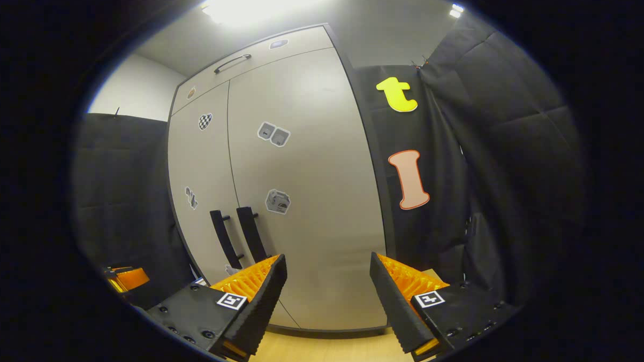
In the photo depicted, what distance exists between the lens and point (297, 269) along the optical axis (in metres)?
0.284

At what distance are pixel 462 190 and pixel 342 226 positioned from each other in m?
0.749

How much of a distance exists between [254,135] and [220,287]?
28.4 centimetres

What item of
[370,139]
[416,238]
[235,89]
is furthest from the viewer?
[416,238]

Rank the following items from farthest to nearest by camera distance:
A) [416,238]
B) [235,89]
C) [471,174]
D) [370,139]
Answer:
[416,238]
[471,174]
[235,89]
[370,139]

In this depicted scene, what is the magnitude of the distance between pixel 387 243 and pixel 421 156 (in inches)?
26.32

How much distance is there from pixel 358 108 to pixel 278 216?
24.7 centimetres

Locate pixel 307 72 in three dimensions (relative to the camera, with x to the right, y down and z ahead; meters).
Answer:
(-0.031, -0.239, 0.271)

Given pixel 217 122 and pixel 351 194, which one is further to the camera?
pixel 217 122

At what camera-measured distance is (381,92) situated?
0.784 meters

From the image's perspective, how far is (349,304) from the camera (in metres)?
0.268

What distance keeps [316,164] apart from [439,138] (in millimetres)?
788

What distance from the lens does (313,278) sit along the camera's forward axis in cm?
27.9

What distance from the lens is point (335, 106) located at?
0.855 feet

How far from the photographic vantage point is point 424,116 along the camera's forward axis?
0.738 metres

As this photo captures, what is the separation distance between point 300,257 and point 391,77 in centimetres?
109.8

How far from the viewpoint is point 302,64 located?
0.274m

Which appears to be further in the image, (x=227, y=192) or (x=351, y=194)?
(x=227, y=192)

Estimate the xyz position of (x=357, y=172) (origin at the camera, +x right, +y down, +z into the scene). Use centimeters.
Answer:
(5.4, -1.5, 25.7)

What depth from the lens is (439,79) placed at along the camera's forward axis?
1.959 ft

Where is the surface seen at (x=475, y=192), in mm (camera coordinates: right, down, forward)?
(739, 59, 581)

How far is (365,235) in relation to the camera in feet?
0.844

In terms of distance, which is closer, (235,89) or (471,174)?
(235,89)
